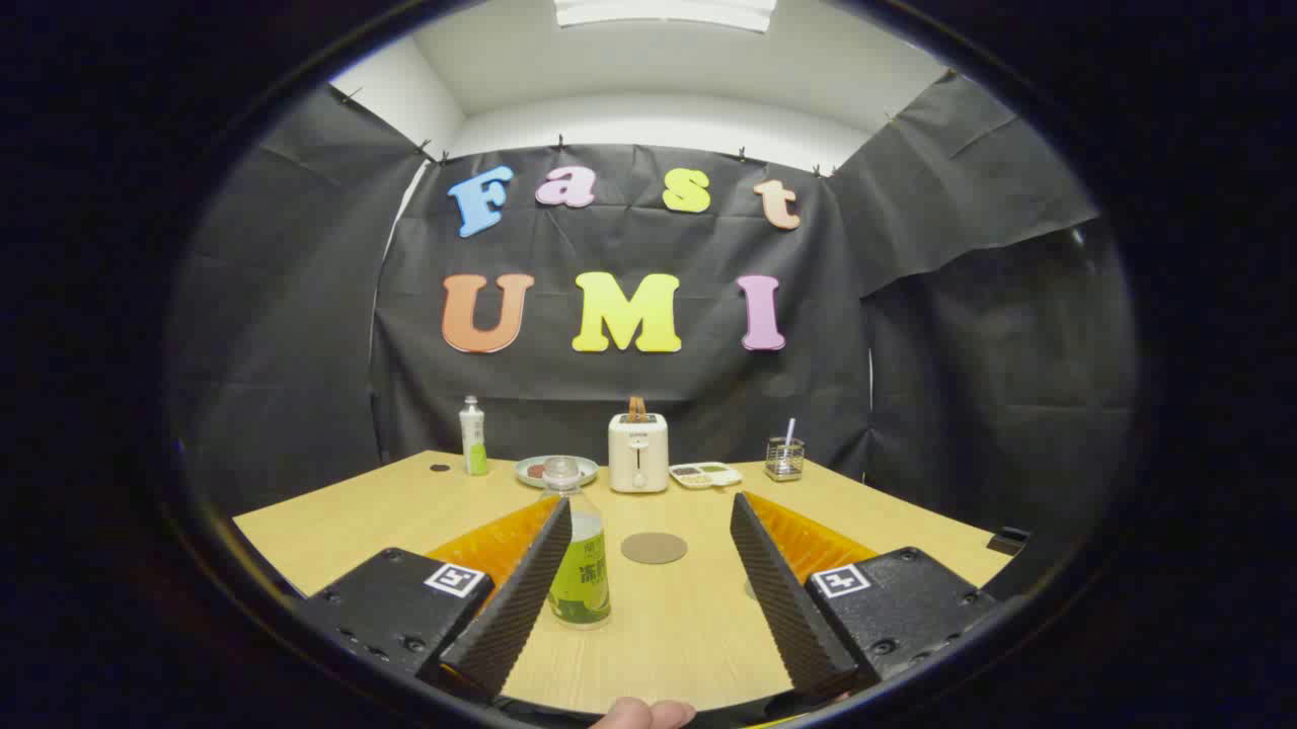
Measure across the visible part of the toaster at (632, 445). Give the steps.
Real size: about 11.7 cm
Opposite edges: (608, 445), (667, 445)
Apparent size = 667 - 608 = 59 px
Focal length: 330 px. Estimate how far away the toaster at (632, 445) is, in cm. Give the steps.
Distance = focal length * real size / apparent size = 330 * 11.7 / 59 = 65.4 cm
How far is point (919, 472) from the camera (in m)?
0.742
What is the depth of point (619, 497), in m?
0.596
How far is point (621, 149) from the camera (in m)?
1.017
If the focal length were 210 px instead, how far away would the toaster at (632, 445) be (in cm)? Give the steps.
Distance = focal length * real size / apparent size = 210 * 11.7 / 59 = 41.6 cm
